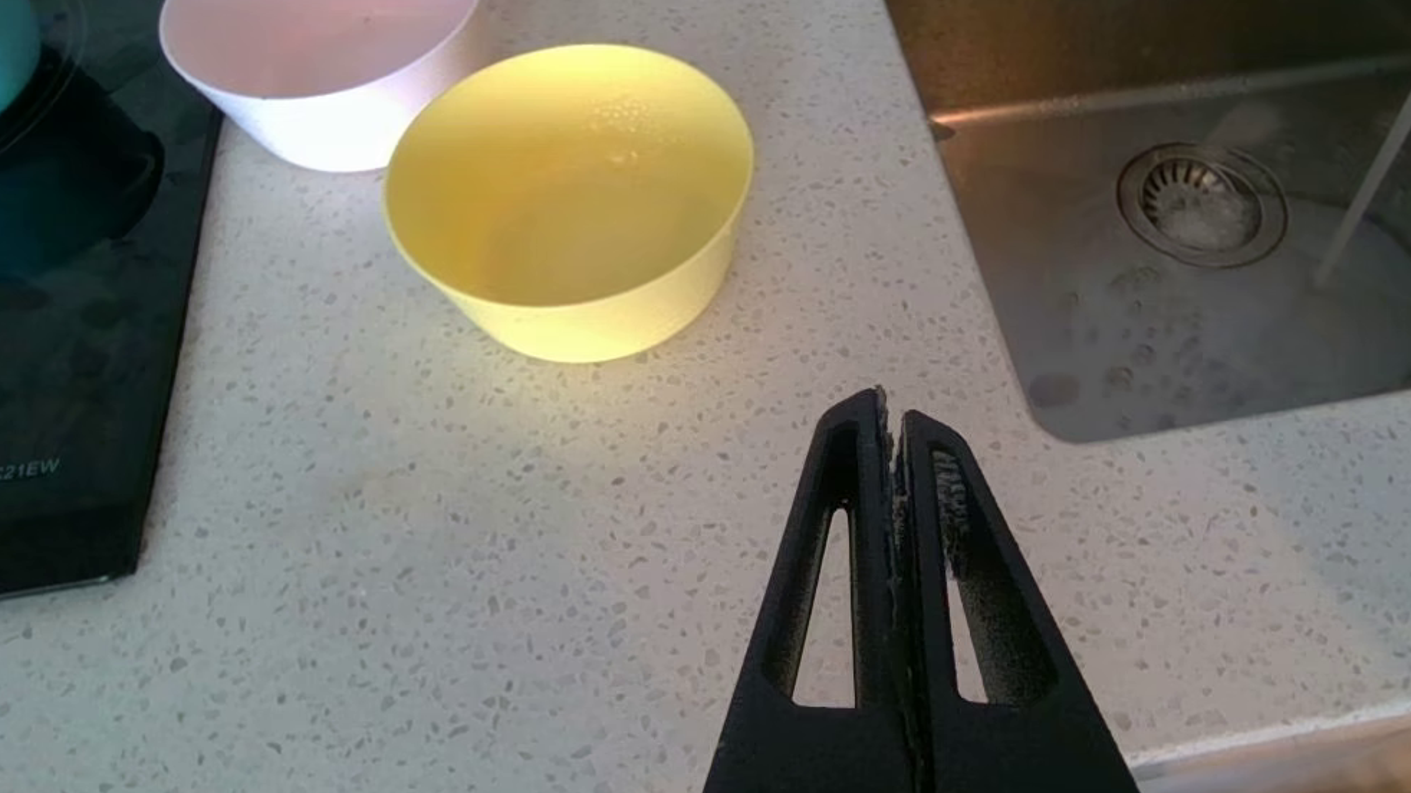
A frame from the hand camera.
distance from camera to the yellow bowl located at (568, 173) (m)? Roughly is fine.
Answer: Looks like 0.35 metres.
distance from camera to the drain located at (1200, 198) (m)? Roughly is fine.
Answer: Looks like 0.66 metres.
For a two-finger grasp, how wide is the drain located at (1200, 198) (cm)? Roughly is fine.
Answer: Looks like 11 centimetres.
